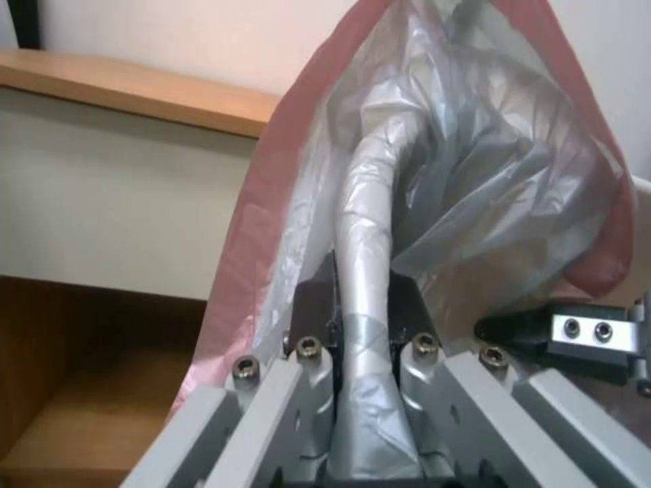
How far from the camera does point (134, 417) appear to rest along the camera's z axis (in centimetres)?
51.8

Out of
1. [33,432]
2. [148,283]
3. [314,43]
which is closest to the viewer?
[148,283]

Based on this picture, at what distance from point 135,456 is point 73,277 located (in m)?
0.250

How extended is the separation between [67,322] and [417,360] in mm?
630

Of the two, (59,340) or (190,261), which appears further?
(59,340)

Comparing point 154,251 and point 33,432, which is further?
point 33,432

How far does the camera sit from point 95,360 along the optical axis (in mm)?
586

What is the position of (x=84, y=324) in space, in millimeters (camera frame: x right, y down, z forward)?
(-427, 100, 582)

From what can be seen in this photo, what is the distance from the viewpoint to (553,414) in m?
0.075

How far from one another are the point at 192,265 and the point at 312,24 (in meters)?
0.450

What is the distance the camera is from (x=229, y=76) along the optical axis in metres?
0.623

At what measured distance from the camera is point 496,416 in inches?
2.80

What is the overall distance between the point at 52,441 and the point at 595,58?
111.2 centimetres

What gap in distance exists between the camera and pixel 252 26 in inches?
23.84

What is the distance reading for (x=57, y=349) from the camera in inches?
20.29

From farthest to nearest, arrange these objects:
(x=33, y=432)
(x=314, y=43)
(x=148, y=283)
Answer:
(x=314, y=43) → (x=33, y=432) → (x=148, y=283)

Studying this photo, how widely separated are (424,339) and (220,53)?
0.631 meters

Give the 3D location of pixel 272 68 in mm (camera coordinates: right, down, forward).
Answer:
(-100, -260, 631)

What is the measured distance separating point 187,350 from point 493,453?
66.2 cm

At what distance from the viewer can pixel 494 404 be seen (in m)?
0.073

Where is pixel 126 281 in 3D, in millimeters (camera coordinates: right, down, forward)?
(-192, 23, 318)

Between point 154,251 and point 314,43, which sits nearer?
point 154,251

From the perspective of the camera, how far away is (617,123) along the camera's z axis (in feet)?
2.435
